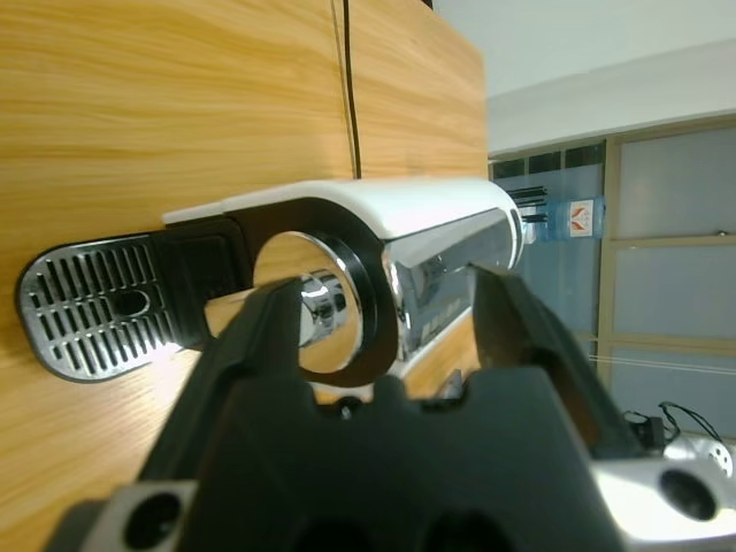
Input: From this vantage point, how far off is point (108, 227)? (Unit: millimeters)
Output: About 227 millimeters.
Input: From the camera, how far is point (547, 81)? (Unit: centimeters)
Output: About 179.4 centimeters.
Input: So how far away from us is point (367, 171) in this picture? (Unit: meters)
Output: About 0.469 meters.
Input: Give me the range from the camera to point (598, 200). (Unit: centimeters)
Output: About 214.9 centimeters.
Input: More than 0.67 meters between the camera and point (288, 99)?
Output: No.
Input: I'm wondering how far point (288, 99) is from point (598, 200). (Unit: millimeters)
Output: About 2378 millimeters.
